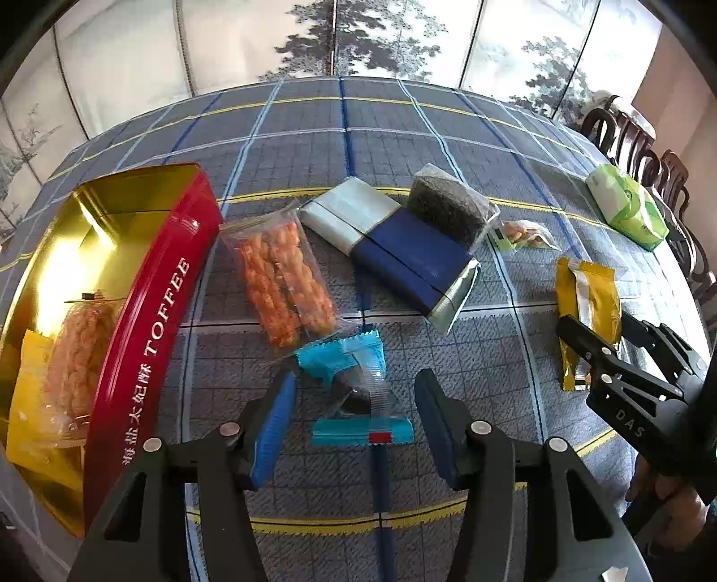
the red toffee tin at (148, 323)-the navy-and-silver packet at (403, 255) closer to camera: the red toffee tin
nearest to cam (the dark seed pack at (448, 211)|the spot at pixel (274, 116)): the dark seed pack at (448, 211)
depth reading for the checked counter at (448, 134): 272 millimeters
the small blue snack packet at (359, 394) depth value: 111 millimeters
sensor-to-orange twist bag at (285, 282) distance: 141 millimeters
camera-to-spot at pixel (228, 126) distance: 257 millimeters
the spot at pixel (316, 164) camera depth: 219 millimeters
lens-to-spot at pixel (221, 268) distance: 163 millimeters
